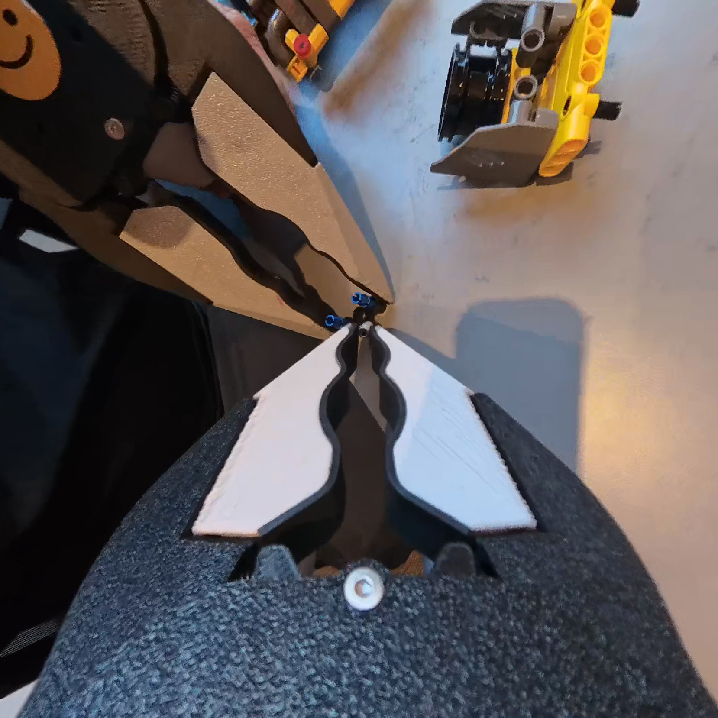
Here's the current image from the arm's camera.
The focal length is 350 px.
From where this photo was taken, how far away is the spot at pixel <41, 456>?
Approximately 24.9cm.
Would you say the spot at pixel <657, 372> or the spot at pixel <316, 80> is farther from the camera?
The spot at pixel <316, 80>.
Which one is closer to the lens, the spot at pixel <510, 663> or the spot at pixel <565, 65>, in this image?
The spot at pixel <510, 663>.
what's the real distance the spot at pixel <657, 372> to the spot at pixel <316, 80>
Approximately 21.7cm.
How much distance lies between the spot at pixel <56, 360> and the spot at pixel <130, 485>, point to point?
Approximately 11.6cm.
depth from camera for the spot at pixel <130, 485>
Approximately 29.9cm.
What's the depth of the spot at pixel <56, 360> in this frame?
Approximately 27.1cm.
